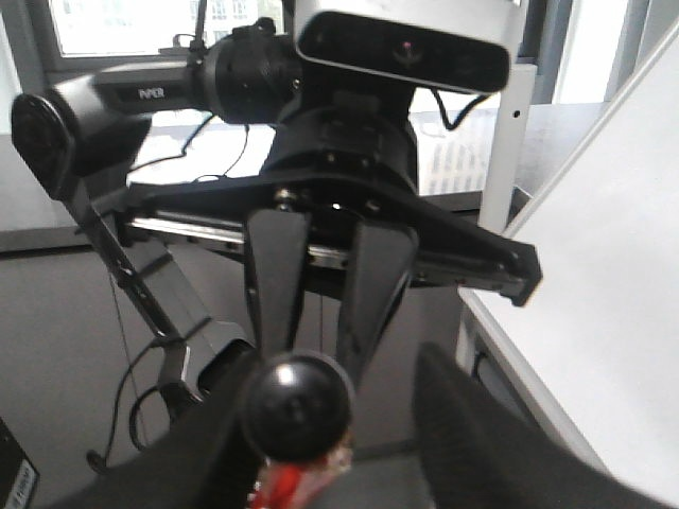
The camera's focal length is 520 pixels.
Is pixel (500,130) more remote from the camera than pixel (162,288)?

Yes

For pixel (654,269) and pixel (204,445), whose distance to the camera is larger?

Pixel (654,269)

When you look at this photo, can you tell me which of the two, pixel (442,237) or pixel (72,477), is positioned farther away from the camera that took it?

Pixel (72,477)

